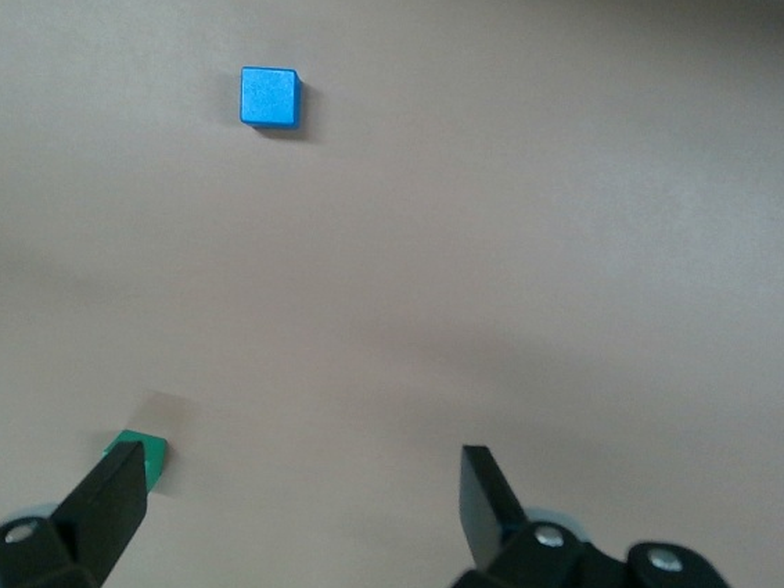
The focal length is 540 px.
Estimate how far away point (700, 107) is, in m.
0.52
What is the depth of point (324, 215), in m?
0.55
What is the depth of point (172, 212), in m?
0.55
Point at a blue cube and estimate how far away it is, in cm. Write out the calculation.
Pixel: (272, 90)
Edge pixels: (269, 128), (272, 68)
Span in pixels = √((272 − 269)² + (128 − 68)²) = 60 px
Actual span ≈ 5.2 cm
Distance = focal length × actual span ÷ span in pixels = 540 × 5.2 ÷ 60 = 46.8 cm
